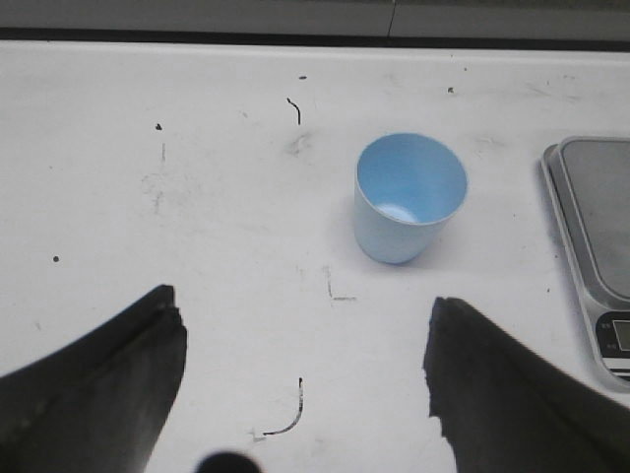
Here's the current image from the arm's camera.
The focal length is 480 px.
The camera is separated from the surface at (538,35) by 51.1 centimetres.
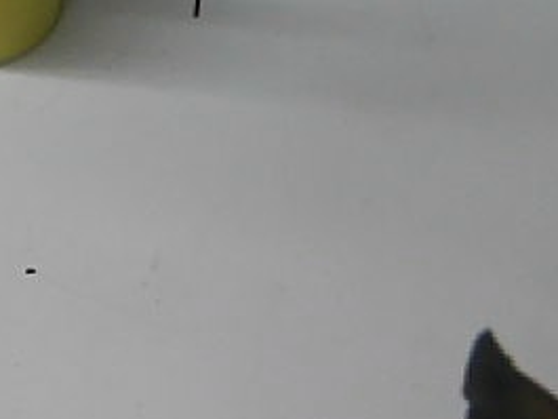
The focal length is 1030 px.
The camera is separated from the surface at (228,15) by 41.7 centimetres.
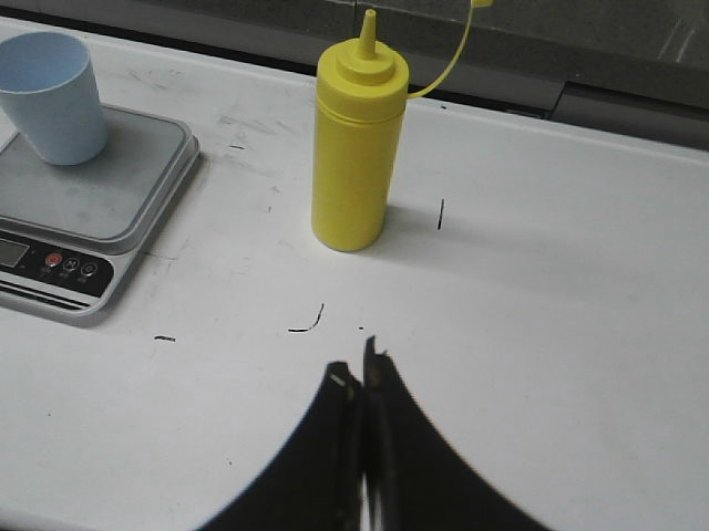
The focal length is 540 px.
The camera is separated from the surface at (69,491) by 34.6 centimetres.
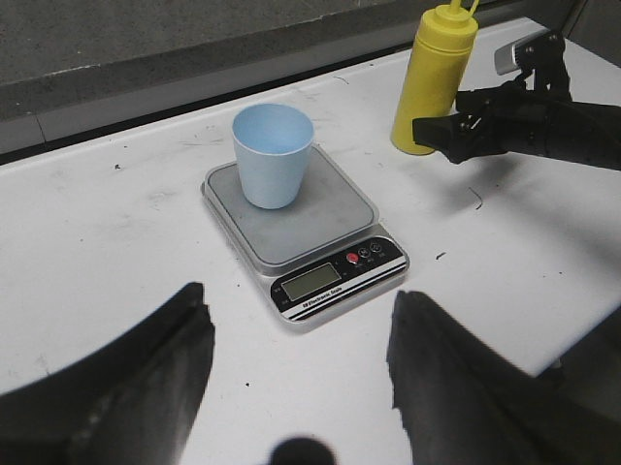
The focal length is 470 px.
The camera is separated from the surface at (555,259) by 51.5 centimetres.
